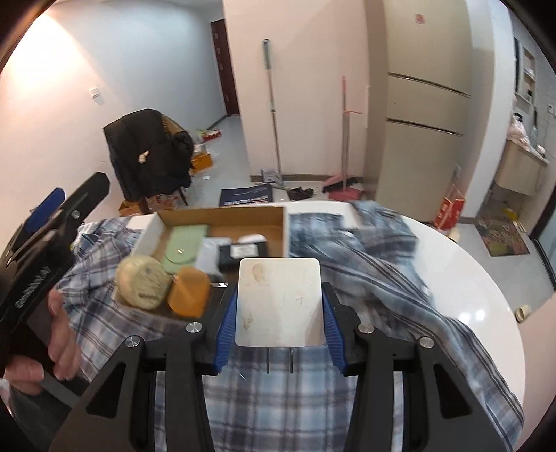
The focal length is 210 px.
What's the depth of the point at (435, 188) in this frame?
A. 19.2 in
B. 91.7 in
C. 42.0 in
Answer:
C. 42.0 in
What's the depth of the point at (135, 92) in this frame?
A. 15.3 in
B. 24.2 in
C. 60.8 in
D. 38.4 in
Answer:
C. 60.8 in
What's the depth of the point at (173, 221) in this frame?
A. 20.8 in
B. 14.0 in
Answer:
B. 14.0 in
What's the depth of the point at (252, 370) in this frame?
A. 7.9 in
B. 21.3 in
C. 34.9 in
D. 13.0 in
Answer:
A. 7.9 in
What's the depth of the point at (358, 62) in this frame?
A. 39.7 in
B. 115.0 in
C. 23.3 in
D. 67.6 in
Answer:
A. 39.7 in
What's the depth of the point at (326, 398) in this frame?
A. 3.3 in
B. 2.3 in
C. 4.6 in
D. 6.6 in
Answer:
D. 6.6 in
